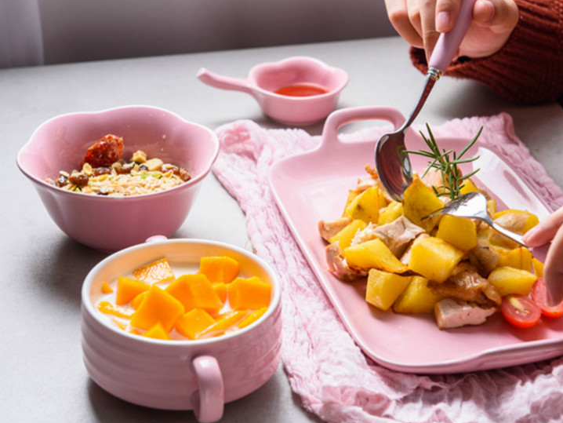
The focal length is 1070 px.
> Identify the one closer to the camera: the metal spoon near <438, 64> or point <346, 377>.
Point <346, 377>.
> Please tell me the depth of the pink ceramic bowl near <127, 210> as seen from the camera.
~73.3 cm.
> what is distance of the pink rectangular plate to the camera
~71.1 cm.
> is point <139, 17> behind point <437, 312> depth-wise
Yes.
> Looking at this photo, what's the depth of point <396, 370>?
~67.4 cm.
